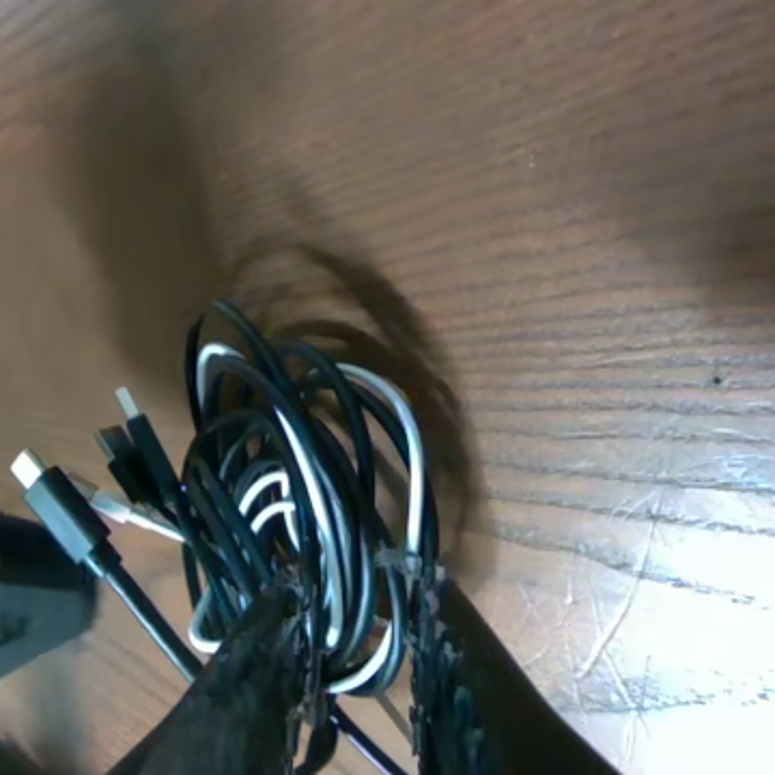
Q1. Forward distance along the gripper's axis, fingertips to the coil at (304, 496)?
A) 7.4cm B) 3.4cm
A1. A)

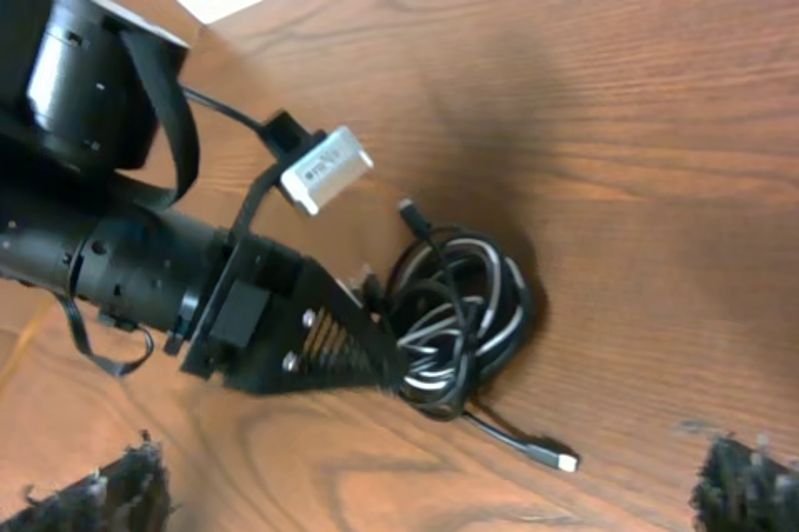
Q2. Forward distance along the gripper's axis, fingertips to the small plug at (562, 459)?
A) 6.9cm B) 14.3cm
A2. B)

